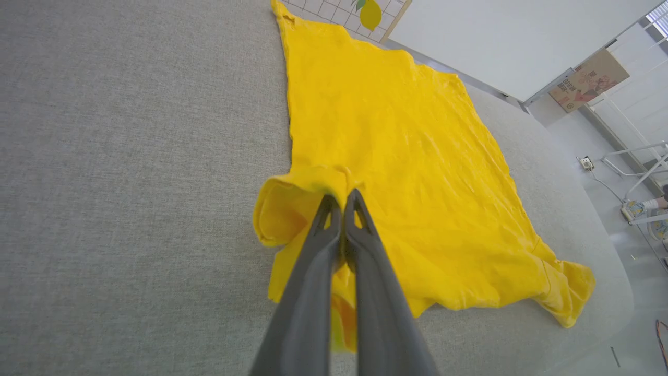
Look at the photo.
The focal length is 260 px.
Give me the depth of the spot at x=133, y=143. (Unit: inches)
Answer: 6.7
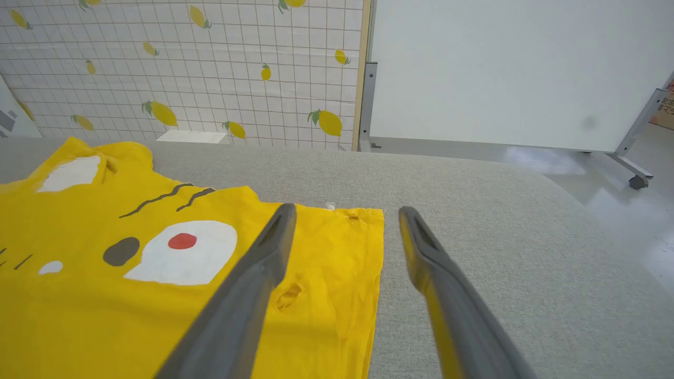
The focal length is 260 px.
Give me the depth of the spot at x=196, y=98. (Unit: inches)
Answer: 34.0
